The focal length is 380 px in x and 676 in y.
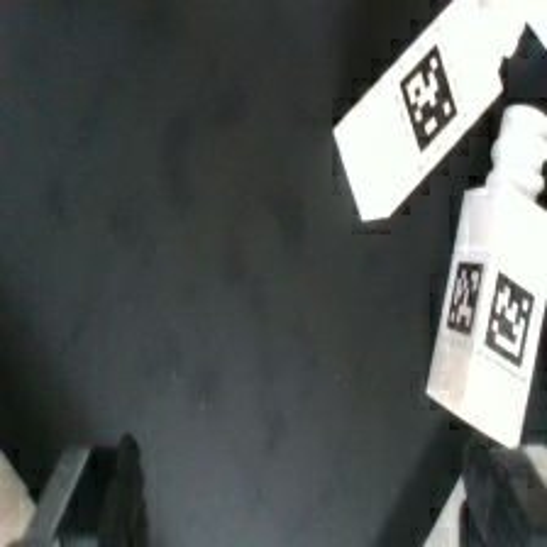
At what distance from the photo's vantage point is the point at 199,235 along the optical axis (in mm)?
185

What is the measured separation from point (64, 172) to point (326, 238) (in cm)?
12.3

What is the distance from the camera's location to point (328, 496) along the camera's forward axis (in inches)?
7.69

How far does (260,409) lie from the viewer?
19.0 centimetres

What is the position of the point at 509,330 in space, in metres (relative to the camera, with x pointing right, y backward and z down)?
(0.104, -0.175, 0.016)

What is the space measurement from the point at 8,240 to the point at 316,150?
0.143 meters

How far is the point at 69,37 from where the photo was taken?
0.175 metres

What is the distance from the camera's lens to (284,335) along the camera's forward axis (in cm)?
19.1

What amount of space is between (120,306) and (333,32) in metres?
0.127

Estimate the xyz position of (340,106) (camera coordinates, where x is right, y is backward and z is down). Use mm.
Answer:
(32, -193, -46)

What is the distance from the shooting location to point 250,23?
0.186 m

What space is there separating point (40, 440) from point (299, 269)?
0.127 m

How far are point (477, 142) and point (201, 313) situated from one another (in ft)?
0.495

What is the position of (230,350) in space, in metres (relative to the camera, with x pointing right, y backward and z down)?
(-0.023, -0.187, 0.022)

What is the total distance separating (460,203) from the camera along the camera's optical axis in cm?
20.3

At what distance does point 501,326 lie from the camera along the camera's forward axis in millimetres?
174

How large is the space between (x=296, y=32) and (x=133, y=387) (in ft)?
0.406

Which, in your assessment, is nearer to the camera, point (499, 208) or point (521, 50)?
point (499, 208)

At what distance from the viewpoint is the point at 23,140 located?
0.568 ft

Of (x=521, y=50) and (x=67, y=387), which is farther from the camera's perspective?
(x=521, y=50)
